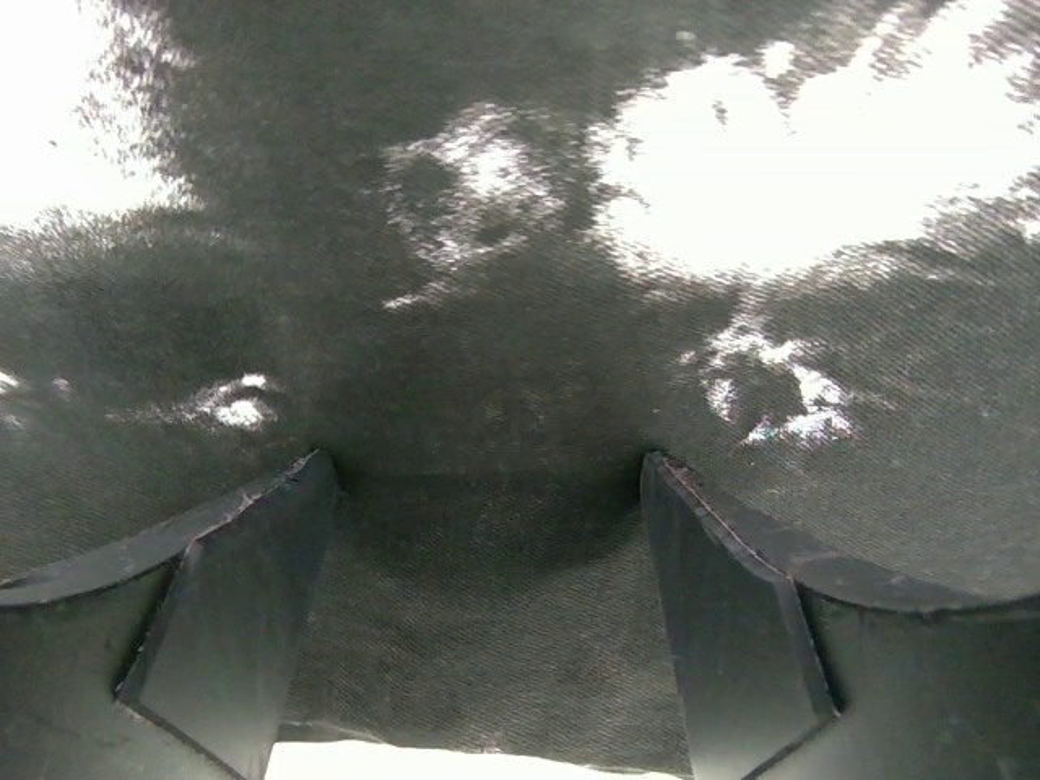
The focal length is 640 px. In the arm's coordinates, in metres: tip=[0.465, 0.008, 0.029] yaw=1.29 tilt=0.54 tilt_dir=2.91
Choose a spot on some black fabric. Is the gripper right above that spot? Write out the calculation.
Black fabric: pixel (384, 272)
Where the gripper would land: (484, 467)
Error right in the image: about -0.019 m
Error up in the image: about 0.047 m
Image right, in the arm's axes = (cos(yaw), sin(yaw)) = (cos(1.29), sin(1.29)) = (0.277, 0.961)
Image up, in the arm's axes = (-sin(yaw), cos(yaw)) = (-0.961, 0.277)
Move = error right * image right + error up * image up = -0.019 * (0.277, 0.961) + 0.047 * (-0.961, 0.277) = (-0.050, -0.005) m
New position = tip + move = (0.465, 0.008) + (-0.050, -0.005) = (0.415, 0.003) m
Distance to move = sqrt((-0.050)^2 + (-0.005)^2) = 0.050 m
Lined up (within 0.02 m)? 0.050 >= 0.02, so no
